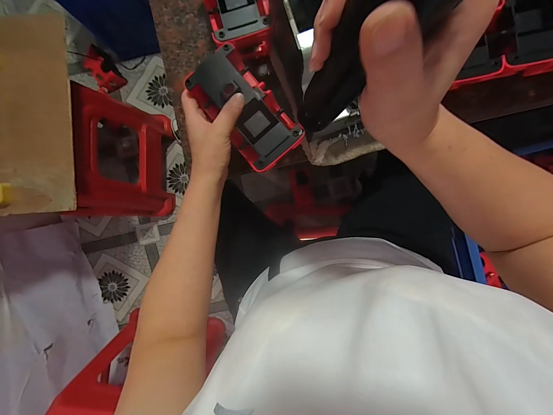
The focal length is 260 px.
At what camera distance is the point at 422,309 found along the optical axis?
171 millimetres

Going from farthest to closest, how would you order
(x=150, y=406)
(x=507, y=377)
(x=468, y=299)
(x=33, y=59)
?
1. (x=33, y=59)
2. (x=150, y=406)
3. (x=468, y=299)
4. (x=507, y=377)

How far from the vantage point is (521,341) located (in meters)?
0.147

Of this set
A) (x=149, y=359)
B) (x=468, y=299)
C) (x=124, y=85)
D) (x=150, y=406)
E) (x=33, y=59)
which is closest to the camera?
(x=468, y=299)

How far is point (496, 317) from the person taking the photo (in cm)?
16.0

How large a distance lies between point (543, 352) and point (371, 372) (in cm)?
9.1

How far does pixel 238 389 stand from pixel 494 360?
0.151 meters

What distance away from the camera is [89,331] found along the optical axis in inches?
41.99

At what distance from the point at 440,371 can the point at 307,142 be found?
0.313m

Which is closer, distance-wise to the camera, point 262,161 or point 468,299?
point 468,299

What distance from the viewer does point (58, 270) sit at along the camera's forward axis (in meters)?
0.991

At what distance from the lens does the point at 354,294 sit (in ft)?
0.658

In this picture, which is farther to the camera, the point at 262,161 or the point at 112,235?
the point at 112,235

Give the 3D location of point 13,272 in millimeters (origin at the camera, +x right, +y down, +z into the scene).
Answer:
(-852, 212, 836)

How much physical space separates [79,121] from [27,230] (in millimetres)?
609

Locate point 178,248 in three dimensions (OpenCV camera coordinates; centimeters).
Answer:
(-11.9, 5.0, 31.5)

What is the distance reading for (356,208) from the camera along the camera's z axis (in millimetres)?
595

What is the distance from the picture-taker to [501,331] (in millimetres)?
153

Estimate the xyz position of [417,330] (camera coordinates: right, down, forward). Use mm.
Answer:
(89, 78, 163)

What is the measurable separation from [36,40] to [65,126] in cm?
18.5

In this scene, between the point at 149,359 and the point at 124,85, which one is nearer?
the point at 149,359

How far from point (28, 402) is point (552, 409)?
4.132 feet

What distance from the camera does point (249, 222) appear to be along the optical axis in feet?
1.824
